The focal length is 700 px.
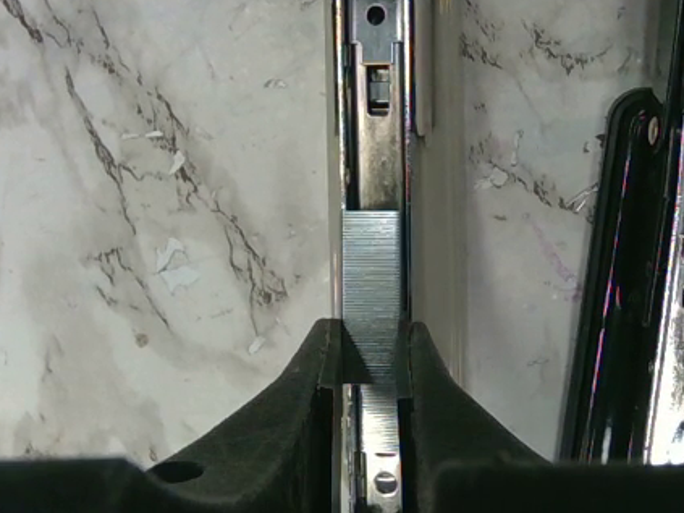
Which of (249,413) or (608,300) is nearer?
(249,413)

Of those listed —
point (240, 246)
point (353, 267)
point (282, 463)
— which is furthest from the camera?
point (240, 246)

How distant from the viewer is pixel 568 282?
176mm

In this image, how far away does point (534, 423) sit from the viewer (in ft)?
0.613

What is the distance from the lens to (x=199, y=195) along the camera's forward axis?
0.196 metres

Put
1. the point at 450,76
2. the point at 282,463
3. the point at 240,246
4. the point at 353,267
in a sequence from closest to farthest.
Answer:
the point at 282,463 < the point at 353,267 < the point at 450,76 < the point at 240,246

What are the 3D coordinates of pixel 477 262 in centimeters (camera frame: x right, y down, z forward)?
(3.6, 0.2, 18.1)

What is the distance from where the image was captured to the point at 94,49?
19.4cm

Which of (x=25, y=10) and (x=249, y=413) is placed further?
(x=25, y=10)

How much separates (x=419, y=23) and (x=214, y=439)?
0.100 m

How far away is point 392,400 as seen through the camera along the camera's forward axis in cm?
14.9

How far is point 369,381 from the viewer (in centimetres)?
14.9

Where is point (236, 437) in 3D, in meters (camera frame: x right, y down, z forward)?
(-0.012, 0.022, 0.086)

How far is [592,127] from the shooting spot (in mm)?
166

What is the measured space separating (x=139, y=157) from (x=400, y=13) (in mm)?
90

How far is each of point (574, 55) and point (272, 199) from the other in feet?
0.282

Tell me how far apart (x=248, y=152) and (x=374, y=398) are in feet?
0.254

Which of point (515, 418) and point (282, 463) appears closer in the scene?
point (282, 463)

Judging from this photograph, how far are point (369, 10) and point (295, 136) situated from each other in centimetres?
4.9

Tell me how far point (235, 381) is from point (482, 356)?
7.2cm

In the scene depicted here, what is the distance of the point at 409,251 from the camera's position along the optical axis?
0.148 m

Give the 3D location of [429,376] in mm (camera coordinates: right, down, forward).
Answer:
(14, 18, 107)

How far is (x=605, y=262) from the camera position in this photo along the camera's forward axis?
164 mm
